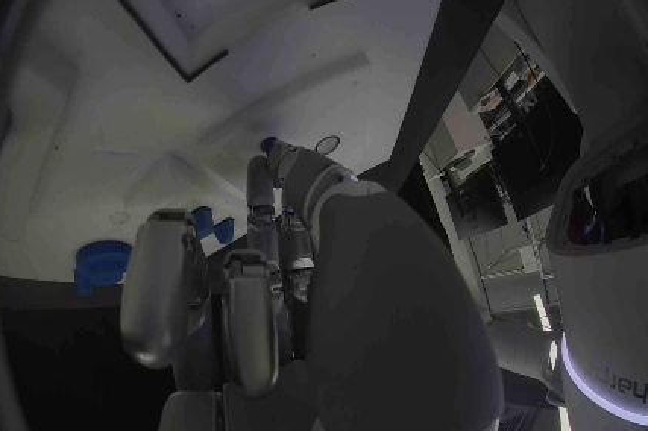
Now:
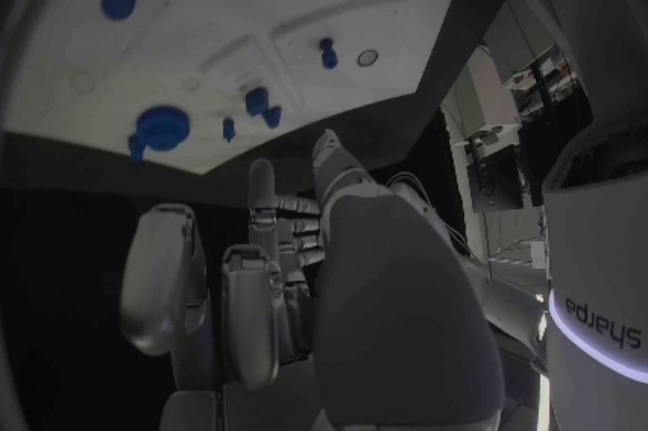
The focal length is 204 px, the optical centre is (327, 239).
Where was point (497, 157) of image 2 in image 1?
[473, 180]
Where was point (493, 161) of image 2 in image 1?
[471, 185]
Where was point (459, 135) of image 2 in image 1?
[433, 169]
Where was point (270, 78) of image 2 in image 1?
[209, 194]
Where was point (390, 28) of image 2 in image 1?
[351, 102]
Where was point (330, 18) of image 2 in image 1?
[266, 112]
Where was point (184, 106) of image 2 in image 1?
[120, 238]
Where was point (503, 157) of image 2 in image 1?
[479, 179]
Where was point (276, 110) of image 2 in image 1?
[228, 221]
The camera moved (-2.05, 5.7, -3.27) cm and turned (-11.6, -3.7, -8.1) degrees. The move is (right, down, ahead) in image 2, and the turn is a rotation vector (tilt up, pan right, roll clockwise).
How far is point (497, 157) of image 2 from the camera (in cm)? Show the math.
Match in image 1: (473, 180)
Lens distortion: too large to triangulate
Depth by eye ≈ 118.2 cm
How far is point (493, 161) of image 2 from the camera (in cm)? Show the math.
Match in image 1: (471, 185)
Lens distortion: too large to triangulate
Depth by eye ≈ 122.9 cm
